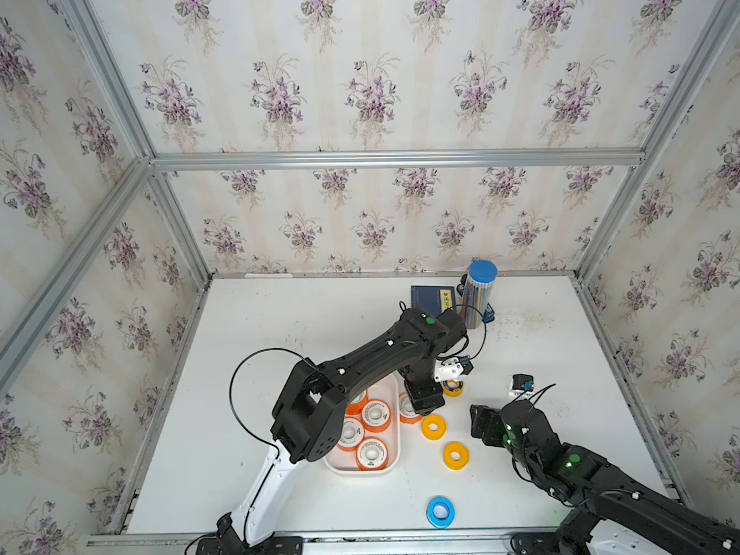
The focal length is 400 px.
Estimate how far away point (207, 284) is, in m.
1.241
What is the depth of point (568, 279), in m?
1.238
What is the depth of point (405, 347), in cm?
62.3
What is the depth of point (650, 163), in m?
0.964
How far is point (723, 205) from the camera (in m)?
0.806
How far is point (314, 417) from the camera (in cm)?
53.9
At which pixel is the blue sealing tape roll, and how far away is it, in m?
(440, 512), 0.802 m
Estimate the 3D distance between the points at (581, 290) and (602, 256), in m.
0.120
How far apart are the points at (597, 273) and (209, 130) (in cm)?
115.2
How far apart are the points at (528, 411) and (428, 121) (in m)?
0.688
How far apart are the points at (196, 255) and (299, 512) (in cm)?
77.8
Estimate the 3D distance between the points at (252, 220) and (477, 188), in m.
0.632
